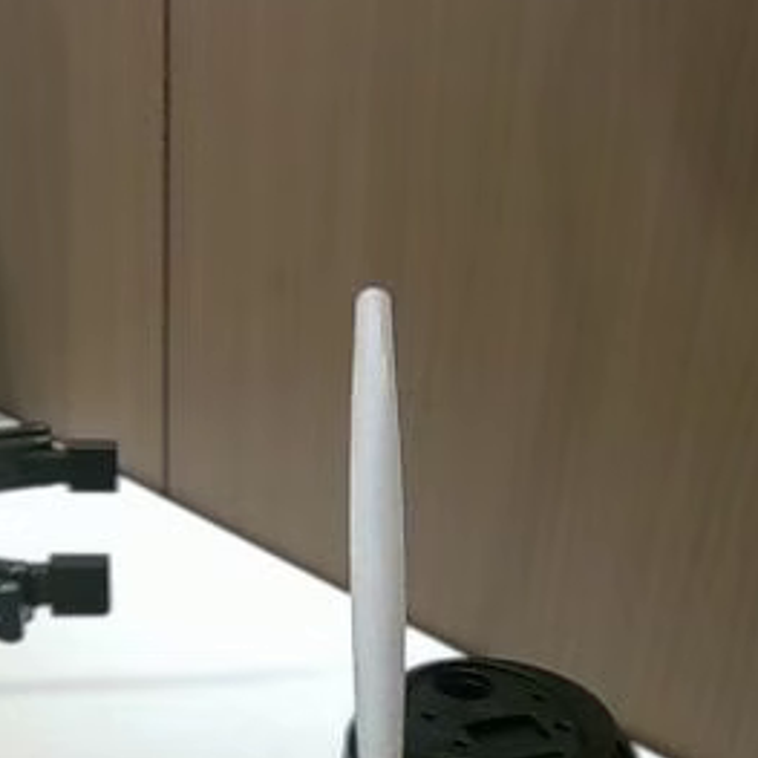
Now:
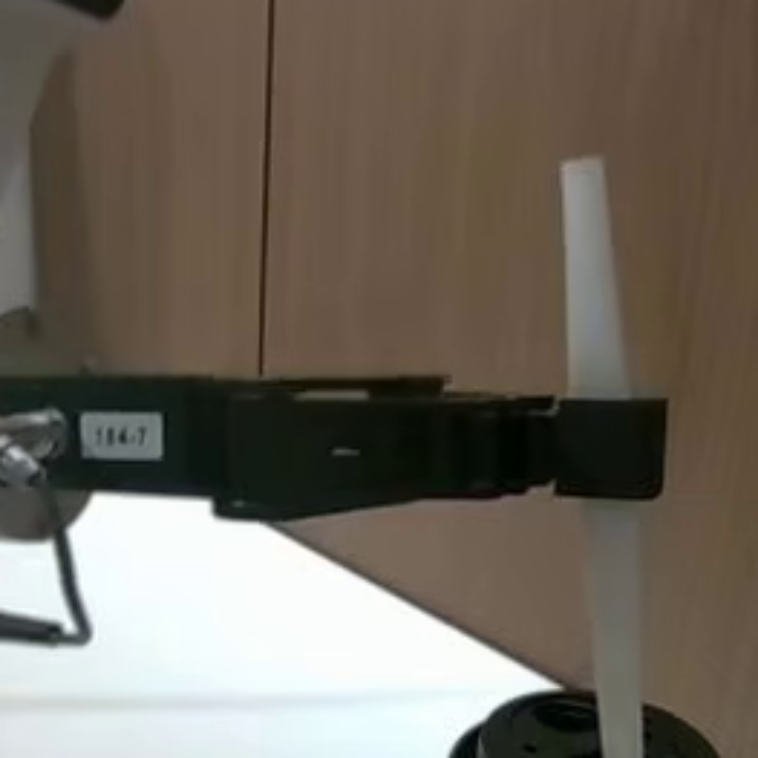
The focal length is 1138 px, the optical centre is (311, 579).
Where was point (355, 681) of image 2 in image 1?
[261, 657]
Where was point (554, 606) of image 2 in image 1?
[458, 576]
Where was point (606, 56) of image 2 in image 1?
[497, 21]
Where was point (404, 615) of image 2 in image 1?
[310, 589]
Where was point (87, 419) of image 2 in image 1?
moved
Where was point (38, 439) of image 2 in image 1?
moved
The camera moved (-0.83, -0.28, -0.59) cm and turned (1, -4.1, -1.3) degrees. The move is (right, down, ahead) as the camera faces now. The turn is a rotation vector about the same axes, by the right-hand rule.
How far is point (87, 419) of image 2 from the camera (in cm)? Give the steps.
Same point in image 1: it moved, so can't triangulate
Depth ≈ 25.4 cm
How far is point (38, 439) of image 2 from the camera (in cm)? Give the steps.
Same point in image 1: it moved, so can't triangulate
Depth ≈ 25.9 cm
